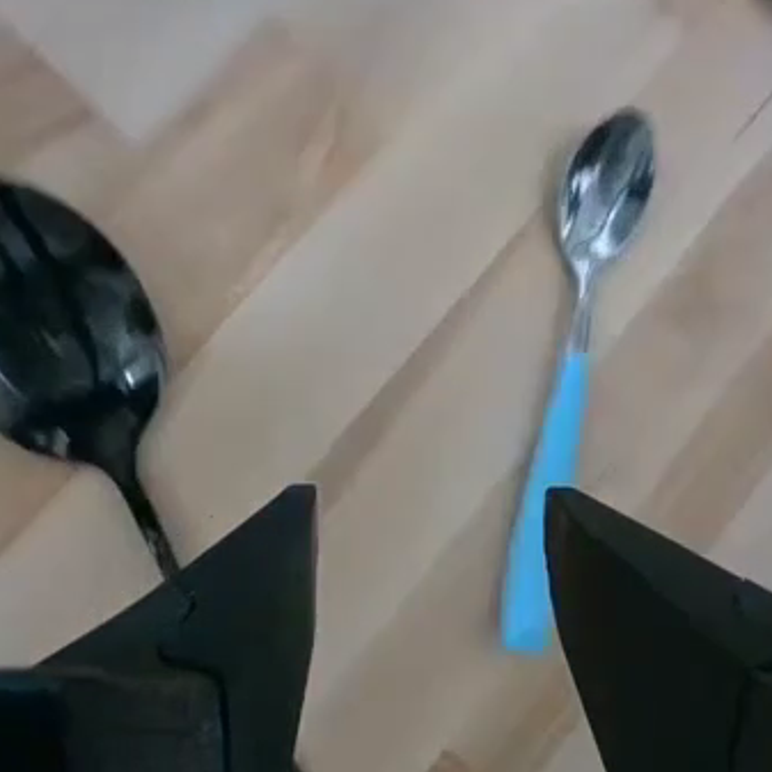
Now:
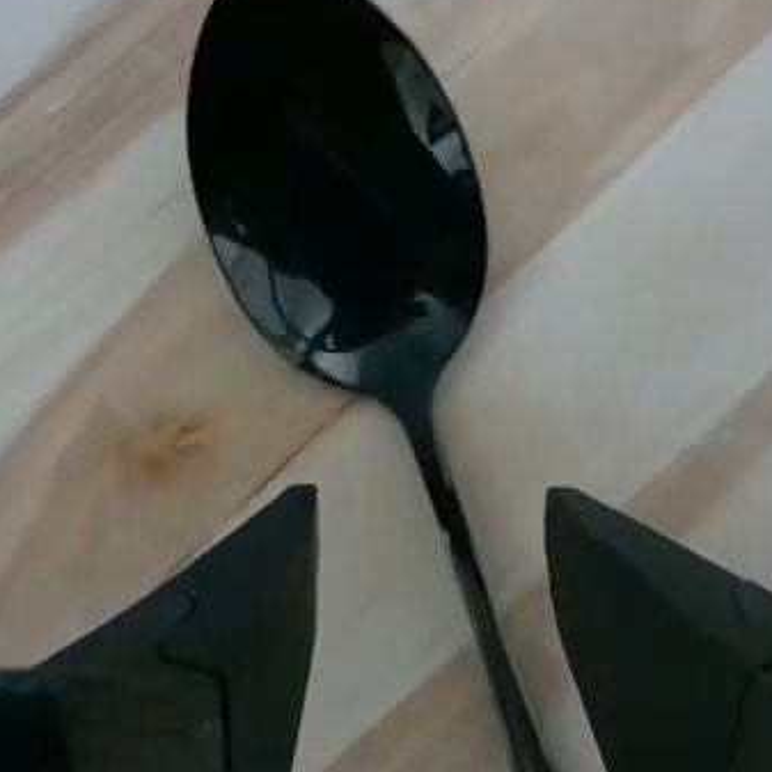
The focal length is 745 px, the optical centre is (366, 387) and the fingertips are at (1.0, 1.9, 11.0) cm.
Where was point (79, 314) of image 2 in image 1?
out of view
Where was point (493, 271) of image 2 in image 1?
[169, 366]
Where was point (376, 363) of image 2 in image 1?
[89, 437]
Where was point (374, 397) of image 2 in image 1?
[90, 463]
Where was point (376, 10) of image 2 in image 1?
[60, 205]
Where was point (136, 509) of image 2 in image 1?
out of view
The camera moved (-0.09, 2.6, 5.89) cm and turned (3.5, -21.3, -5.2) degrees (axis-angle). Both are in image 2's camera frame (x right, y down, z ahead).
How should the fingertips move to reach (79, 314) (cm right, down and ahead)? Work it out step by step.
In image 1: out of view, so can't triangulate
Estimated depth ~ 13.6 cm
Right of the camera = (x - centre x) * depth / focal length = (79 - 366) * 13.6 / 745 = -5.2 cm
Down from the camera = (y - centre y) * depth / focal length = (314 - 387) * 13.6 / 745 = -1.3 cm
Offset = (right, down, depth) - fingertips = (-5.2, -1.3, 13.6) - (1.0, 1.9, 11.0) = (-6.2, -3.2, 2.6) cm
If I closed now, would that point be between the fingertips? no
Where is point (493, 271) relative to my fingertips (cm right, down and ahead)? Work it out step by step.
In image 1: (169, 366)
Lens distortion: small
Without the rotation = (169, 366) rotated by (-3.5, 21.3, 5.2) degrees = (451, 407)
Shift in y = 407 - 271 = 136 px
Pixels from centre = 407 - 387 = 20 px
Depth = (focal length * move down - pixels from centre * move ahead) / shift = (745 * 2.6 - 20 * 5.89) / 136 = (1937 - 117.8) / 136 = 1819.2 / 136 = 13.4 cm
Right of the camera = (x - centre x) * depth / focal length = (493 - 366) * 13.4 / 745 = 2.3 cm
Down from the camera = (y - centre y) * depth / focal length = (271 - 387) * 13.4 / 745 = -2.1 cm
Offset = (right, down, depth) - fingertips = (2.3, -2.1, 13.4) - (1.0, 1.9, 11.0) = (1.3, -4.0, 2.4) cm
If I closed now, would that point be between the fingertips? no
